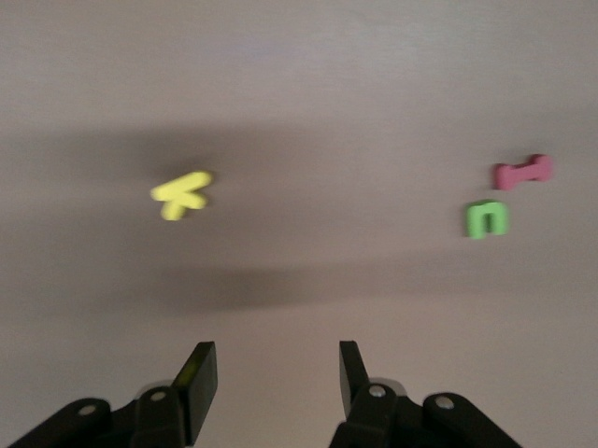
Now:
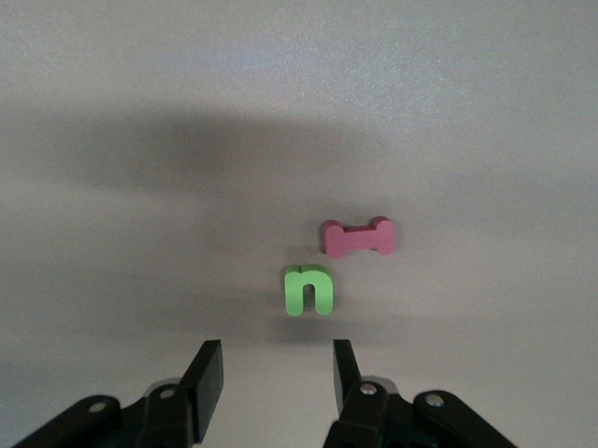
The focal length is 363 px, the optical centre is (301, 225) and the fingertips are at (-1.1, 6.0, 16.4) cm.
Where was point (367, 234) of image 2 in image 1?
[528, 169]
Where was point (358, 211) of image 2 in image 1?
[518, 152]
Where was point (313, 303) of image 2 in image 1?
[491, 226]
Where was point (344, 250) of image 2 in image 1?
[513, 184]
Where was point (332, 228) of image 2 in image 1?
[501, 169]
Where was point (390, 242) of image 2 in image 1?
[548, 171]
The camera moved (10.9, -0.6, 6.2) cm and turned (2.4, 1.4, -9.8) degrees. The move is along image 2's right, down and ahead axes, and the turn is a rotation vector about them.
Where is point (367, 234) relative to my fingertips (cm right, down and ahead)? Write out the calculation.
Same point in image 1: (528, 169)
Lens distortion: small
Corrected for the turn = (528, 169) rotated by (-2.4, -1.4, 9.8) degrees = (520, 223)
Parallax in x = 520 − 367 = 153 px
Pixels from centre = 520 − 301 = 219 px
Depth = (focal length × move right − pixels from centre × move ahead) ÷ parallax = (363 × 10.9 − 219 × 6.2) ÷ 153 = (3956.7 − 1357.8) ÷ 153 = 2598.9 ÷ 153 = 17.0 cm
Right of the camera = (x − centre x) × depth ÷ focal length = (367 − 301) × 17.0 ÷ 363 = 3.1 cm
Down from the camera = (y − centre y) × depth ÷ focal length = (234 − 225) × 17.0 ÷ 363 = 0.4 cm
Offset = (right, down, depth) − fingertips = (3.1, 0.4, 17.0) − (-1.1, 6.0, 16.4) = (4.2, -5.6, 0.6) cm
Between the fingers? no
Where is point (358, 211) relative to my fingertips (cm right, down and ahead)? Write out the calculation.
Same point in image 1: (518, 152)
Lens distortion: small
Corrected for the turn = (518, 152) rotated by (-2.4, -1.4, 9.8) degrees = (513, 205)
Parallax in x = 513 − 358 = 155 px
Pixels from centre = 513 − 301 = 212 px
Depth = (focal length × move right − pixels from centre × move ahead) ÷ parallax = (363 × 10.9 − 212 × 6.2) ÷ 155 = (3956.7 − 1314.4) ÷ 155 = 2642.3 ÷ 155 = 17.0 cm
Right of the camera = (x − centre x) × depth ÷ focal length = (358 − 301) × 17.0 ÷ 363 = 2.7 cm
Down from the camera = (y − centre y) × depth ÷ focal length = (211 − 225) × 17.0 ÷ 363 = -0.7 cm
Offset = (right, down, depth) − fingertips = (2.7, -0.7, 17.0) − (-1.1, 6.0, 16.4) = (3.8, -6.7, 0.6) cm
Between the fingers? no
